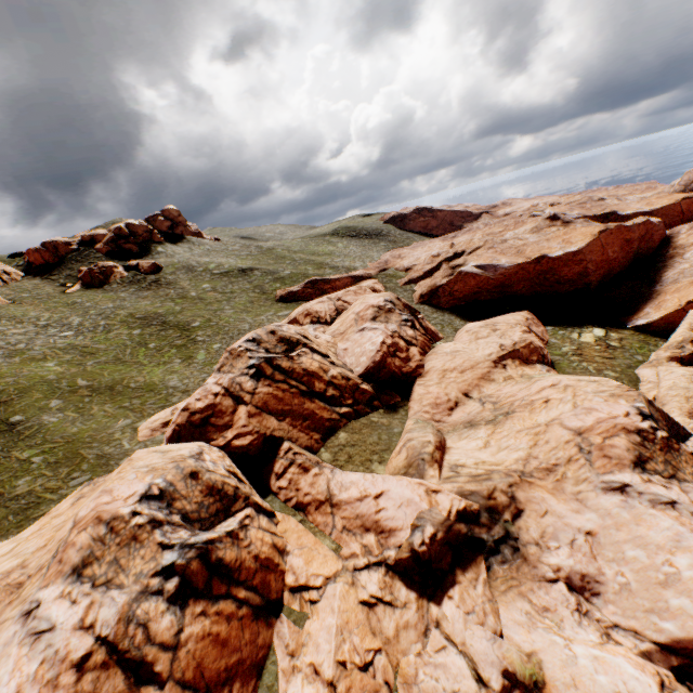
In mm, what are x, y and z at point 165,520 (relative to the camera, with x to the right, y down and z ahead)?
(-8710, 8346, 16641)

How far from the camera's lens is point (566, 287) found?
51125mm

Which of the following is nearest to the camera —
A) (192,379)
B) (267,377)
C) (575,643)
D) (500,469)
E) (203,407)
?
(575,643)

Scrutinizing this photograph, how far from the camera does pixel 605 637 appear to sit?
14.9 meters

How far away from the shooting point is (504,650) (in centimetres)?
1487

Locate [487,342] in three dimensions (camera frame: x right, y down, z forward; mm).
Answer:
(14847, -398, 36406)

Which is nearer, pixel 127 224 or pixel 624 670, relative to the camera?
pixel 624 670

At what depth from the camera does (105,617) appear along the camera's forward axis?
42.8 feet

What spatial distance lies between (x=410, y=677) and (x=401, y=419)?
1729 centimetres

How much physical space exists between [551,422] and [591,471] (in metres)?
3.95

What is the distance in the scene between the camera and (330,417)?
29125mm

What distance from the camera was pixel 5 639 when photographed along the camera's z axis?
13023 mm

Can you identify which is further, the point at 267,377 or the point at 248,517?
the point at 267,377

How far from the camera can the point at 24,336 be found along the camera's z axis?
4112 centimetres

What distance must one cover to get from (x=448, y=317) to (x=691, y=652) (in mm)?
37985

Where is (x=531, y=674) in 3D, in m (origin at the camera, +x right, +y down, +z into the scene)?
(7.75, 13.74, 14.54)

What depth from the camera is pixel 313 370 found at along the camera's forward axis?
30500 millimetres

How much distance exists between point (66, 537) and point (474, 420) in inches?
1036

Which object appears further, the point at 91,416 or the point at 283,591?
the point at 91,416

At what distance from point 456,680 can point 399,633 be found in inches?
117

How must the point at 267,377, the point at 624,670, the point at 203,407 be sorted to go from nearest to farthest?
the point at 624,670, the point at 203,407, the point at 267,377

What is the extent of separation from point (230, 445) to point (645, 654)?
23.9 metres

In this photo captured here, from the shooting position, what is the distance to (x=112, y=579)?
1425 cm
